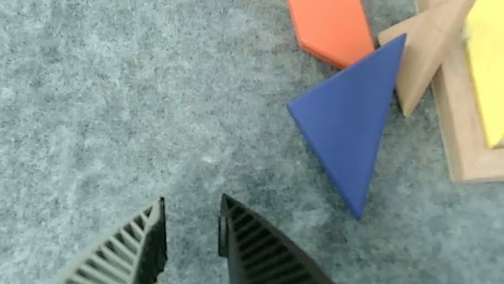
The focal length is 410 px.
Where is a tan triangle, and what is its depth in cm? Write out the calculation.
Position in the image: (432, 30)
Endpoints: (395, 24), (445, 54)
Span in the image = sqrt((445 - 395)^2 + (54 - 24)^2) = 58 px
Actual span: about 2.1 cm
Distance from the camera = focal length * actual span / span in the image = 410 * 2.1 / 58 = 14.8 cm
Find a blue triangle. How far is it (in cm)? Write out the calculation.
Position in the image: (339, 116)
Endpoints: (289, 103), (383, 127)
Span in the image = sqrt((383 - 289)^2 + (127 - 103)^2) = 97 px
Actual span: about 3.3 cm
Distance from the camera = focal length * actual span / span in the image = 410 * 3.3 / 97 = 13.9 cm
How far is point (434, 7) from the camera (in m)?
0.144
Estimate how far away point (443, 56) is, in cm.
14.5
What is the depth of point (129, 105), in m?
0.161
